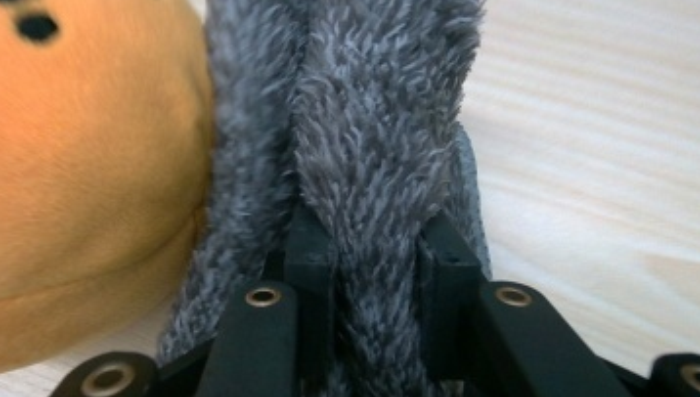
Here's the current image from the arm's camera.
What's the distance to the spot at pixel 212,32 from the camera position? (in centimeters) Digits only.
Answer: 8.2
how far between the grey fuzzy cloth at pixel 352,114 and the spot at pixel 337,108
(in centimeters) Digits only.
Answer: 0.3
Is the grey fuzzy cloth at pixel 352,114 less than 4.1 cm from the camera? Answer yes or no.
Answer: no
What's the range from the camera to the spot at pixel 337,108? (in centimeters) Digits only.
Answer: 7.9
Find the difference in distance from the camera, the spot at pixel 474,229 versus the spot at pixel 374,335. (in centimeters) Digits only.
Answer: 3.1
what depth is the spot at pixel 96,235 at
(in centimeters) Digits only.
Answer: 9.0
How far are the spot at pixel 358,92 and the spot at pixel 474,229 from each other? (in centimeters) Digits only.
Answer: 4.9
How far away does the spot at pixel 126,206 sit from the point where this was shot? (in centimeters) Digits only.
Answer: 9.2
